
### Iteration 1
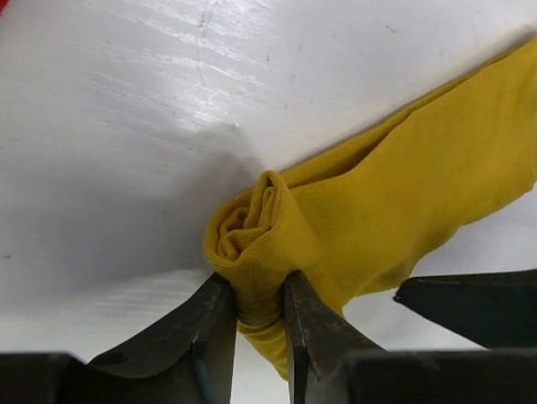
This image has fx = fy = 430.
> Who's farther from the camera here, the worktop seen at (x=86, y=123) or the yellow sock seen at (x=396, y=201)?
yellow sock
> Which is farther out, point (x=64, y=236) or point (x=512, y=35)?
point (x=512, y=35)

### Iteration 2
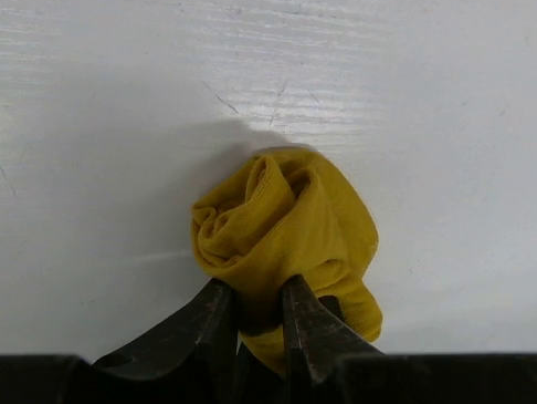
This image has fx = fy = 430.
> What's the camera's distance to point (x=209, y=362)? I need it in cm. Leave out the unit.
8.9

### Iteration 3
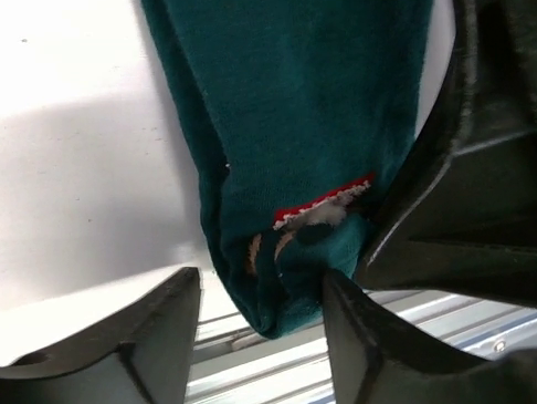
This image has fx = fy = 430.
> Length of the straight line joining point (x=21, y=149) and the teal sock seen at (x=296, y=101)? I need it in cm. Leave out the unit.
7.7
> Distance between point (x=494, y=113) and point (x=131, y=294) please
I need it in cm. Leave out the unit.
12.9
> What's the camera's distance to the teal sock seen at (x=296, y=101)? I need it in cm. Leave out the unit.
13.0

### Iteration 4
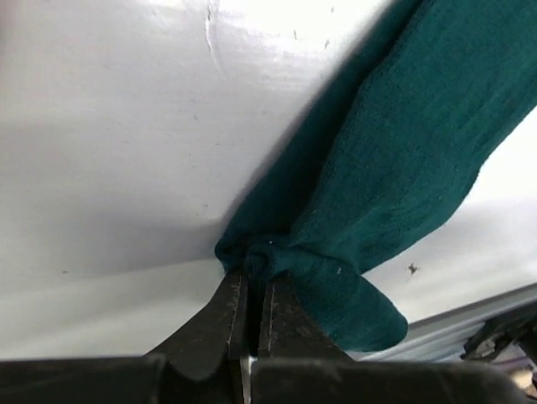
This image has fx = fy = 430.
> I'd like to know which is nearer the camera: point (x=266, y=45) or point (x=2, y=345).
point (x=266, y=45)

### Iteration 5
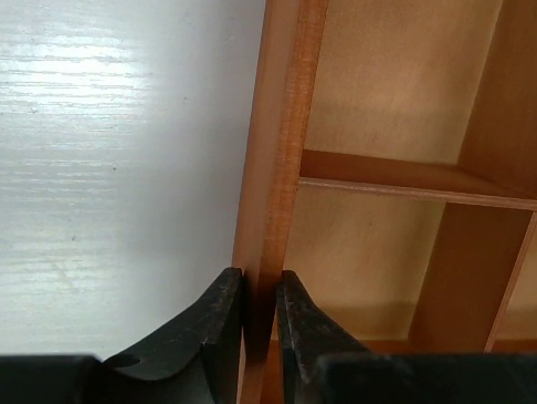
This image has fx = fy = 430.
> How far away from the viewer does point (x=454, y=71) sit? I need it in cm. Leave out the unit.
16.3
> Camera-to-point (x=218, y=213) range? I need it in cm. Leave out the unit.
16.5

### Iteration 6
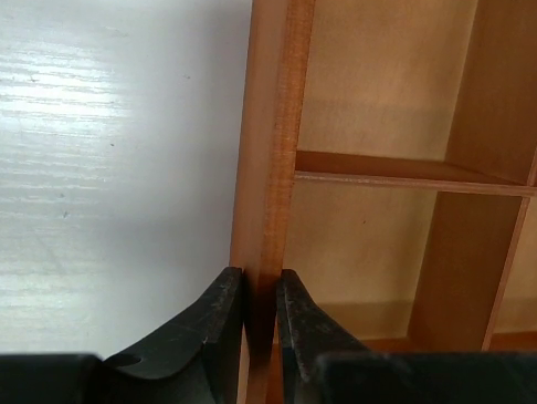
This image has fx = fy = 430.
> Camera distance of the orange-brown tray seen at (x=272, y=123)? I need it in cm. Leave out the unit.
11.6
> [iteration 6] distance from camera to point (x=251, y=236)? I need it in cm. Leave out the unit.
13.3
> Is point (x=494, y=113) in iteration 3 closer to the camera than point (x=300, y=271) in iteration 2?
Yes.
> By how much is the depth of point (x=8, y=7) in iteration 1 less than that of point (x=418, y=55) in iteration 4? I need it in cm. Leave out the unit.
2.7
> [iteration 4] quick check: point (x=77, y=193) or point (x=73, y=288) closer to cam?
point (x=77, y=193)
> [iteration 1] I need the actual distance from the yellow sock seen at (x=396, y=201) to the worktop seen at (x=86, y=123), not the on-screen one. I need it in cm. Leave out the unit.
11.4
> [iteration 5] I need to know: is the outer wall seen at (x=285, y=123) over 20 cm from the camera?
No.
